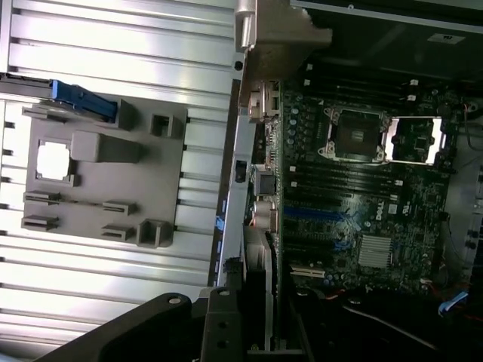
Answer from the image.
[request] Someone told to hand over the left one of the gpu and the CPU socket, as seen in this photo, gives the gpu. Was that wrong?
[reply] No
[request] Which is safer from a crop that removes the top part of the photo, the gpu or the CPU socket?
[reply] The gpu
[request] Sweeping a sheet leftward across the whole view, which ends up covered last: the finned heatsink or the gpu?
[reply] The gpu
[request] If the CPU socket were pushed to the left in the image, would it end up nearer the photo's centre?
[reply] Yes
